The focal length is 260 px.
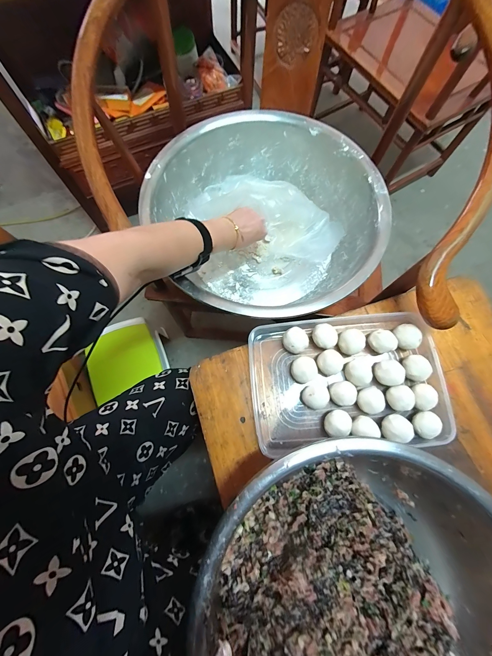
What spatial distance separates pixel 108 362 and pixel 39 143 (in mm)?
654

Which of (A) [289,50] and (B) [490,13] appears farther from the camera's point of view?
(A) [289,50]

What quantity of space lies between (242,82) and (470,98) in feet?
2.47

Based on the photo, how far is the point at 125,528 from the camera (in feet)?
1.11

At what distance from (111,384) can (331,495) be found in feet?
2.12

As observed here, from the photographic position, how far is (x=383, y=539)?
1.248 feet

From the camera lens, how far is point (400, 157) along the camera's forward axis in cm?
95.7

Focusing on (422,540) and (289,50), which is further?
(289,50)

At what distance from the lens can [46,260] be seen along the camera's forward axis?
0.739 feet

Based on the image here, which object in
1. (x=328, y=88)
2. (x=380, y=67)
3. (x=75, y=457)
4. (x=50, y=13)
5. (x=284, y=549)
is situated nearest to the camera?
(x=75, y=457)

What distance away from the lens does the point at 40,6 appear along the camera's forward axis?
1.657ft

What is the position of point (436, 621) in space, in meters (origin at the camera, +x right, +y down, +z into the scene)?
(0.260, 0.399, 0.355)

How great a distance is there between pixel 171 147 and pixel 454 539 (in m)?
0.85

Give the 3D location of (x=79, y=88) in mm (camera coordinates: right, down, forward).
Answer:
(-245, -351, 383)

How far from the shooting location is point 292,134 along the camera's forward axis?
62.0cm

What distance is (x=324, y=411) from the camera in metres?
0.45

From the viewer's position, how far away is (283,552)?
1.086ft

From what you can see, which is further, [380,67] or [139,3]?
[380,67]

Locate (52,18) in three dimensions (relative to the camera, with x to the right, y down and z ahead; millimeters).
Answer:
(-384, -615, 519)

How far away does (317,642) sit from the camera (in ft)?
0.96

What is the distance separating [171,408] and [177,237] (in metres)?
0.31

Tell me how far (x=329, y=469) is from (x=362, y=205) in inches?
21.55

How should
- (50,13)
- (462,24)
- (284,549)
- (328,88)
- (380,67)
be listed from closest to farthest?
(284,549) < (50,13) < (462,24) < (380,67) < (328,88)
